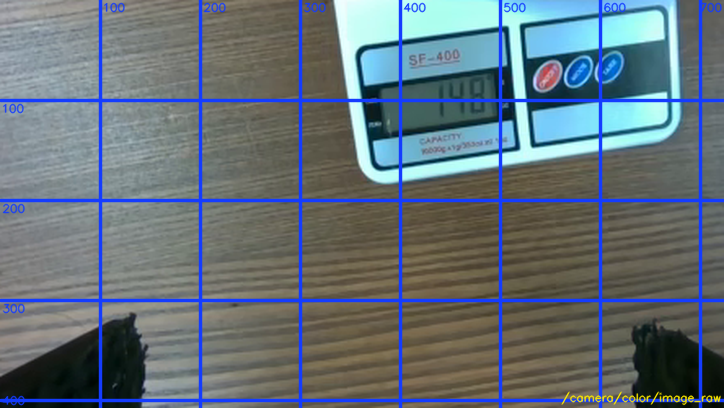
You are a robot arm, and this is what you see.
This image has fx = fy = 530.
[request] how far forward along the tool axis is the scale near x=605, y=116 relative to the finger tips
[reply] 158 mm
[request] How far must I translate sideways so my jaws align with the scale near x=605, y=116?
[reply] right: 95 mm
